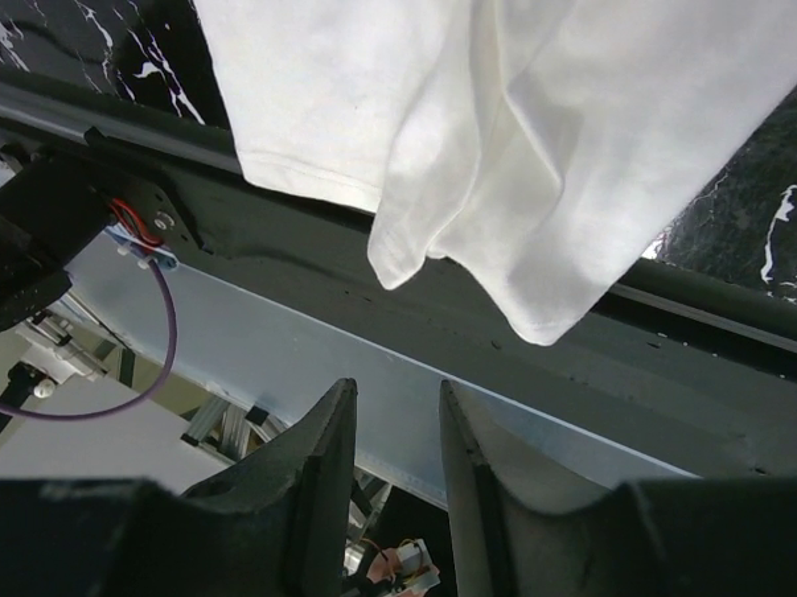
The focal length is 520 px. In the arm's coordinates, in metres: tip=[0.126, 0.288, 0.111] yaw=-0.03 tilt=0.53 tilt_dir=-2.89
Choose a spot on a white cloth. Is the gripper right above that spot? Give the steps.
White cloth: pixel (522, 139)
Spot straight below the gripper: (491, 234)
Error right in the image ≈ 0.001 m
Error up in the image ≈ 0.034 m
Image right, in the arm's axes = (cos(yaw), sin(yaw)) = (cos(-0.03), sin(-0.03)) = (1.000, -0.030)
Image up, in the arm's axes = (-sin(yaw), cos(yaw)) = (0.030, 1.000)
Move = error right × image right + error up × image up = 0.001 × (1.000, -0.030) + 0.034 × (0.030, 1.000) = (0.002, 0.034) m
New position = tip + move = (0.126, 0.288) + (0.002, 0.034) = (0.128, 0.322) m
Distance to move = √(0.002² + 0.034²) = 0.034 m
Lined up (within 0.02 m)? 0.034 ≥ 0.02, so no
